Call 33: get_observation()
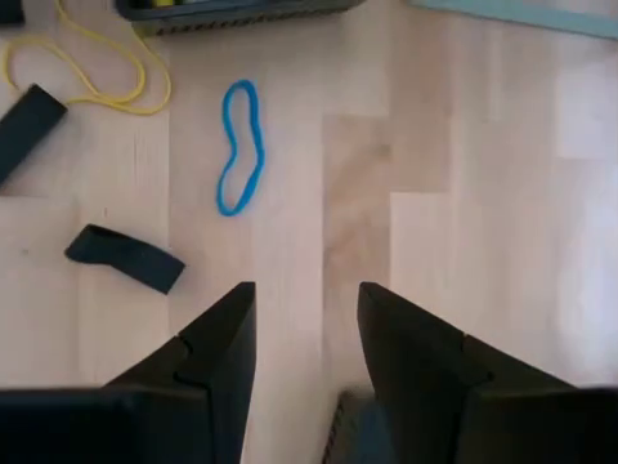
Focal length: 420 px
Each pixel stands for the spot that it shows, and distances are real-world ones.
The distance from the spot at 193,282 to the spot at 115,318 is 46mm.
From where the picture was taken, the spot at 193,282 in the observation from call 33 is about 235mm away.
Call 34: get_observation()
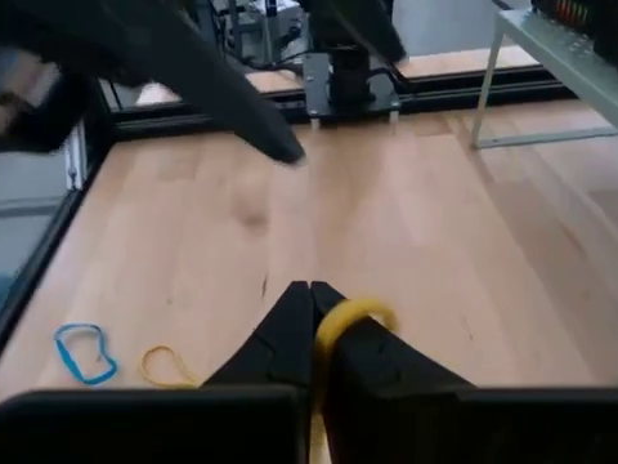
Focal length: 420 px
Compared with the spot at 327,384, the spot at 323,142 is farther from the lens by 470mm.
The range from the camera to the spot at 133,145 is 585mm.
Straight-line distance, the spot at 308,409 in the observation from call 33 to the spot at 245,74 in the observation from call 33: 207mm.
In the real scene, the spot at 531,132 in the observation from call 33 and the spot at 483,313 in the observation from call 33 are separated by 138mm, point to point.
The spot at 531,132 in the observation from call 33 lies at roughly 321mm from the camera.
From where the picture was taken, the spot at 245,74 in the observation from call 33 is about 246mm away.
